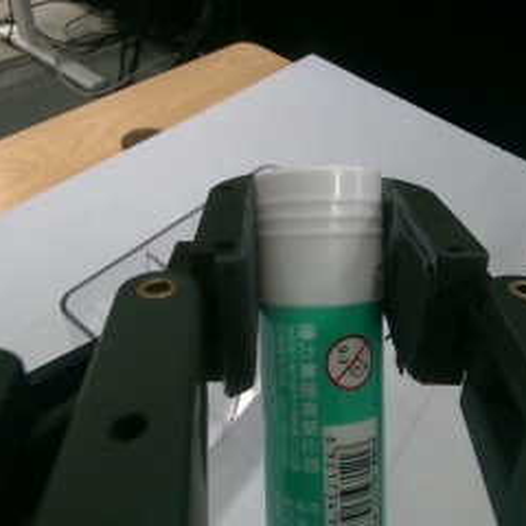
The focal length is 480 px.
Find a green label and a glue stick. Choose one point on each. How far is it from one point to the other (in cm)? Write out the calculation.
Green label: at (321, 340), depth ~ 7.8 cm
Glue stick: at (318, 202), depth ~ 8.0 cm
Gap across the image ~ 2.3 cm
Depth gap = 8.0 - 7.8 = 0.2 cm
Total distance = sqrt(gap across the image**2 + depth gap**2) = sqrt(2.3**2 + 0.2**2) = 2.3 cm
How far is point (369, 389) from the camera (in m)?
0.080
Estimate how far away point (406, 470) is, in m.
0.258
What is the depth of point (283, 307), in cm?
8.0
